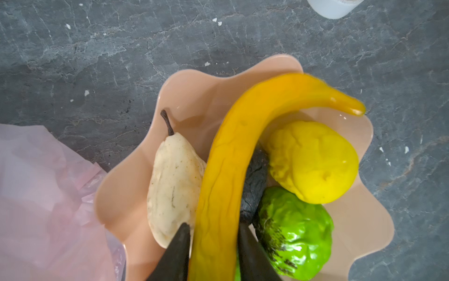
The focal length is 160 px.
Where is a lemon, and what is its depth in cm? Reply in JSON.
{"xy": [314, 159], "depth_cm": 11.9}
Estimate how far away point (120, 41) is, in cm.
17.9
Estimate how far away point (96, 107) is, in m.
0.173
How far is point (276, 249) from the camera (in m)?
0.128
